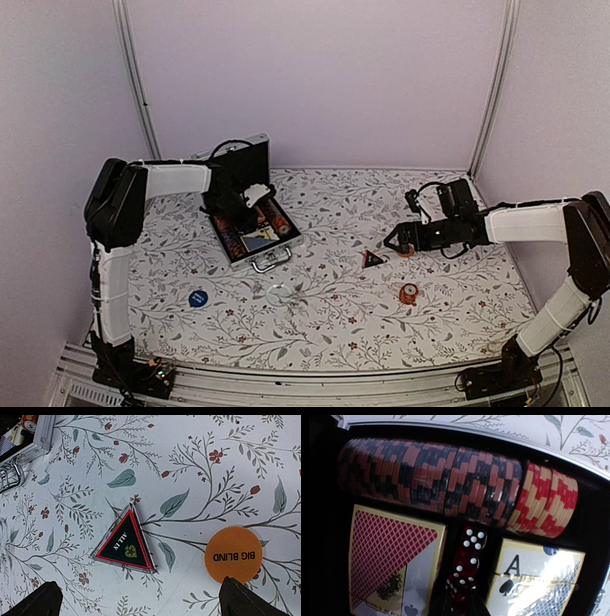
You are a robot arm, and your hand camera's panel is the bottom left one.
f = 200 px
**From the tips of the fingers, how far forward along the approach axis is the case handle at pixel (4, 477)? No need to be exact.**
It's 21 cm.

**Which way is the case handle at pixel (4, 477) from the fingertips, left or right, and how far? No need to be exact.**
Estimate: 23 cm left.

